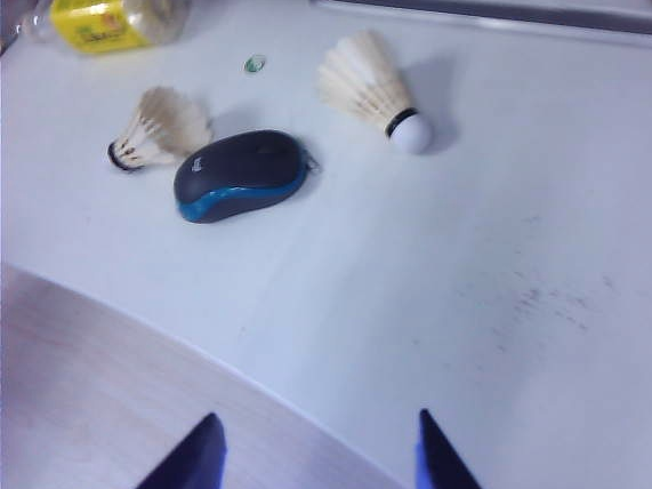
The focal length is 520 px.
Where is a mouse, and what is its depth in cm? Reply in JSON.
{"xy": [252, 170], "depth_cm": 35.1}
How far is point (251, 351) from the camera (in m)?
0.32
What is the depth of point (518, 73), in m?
0.36
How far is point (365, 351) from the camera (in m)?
0.30
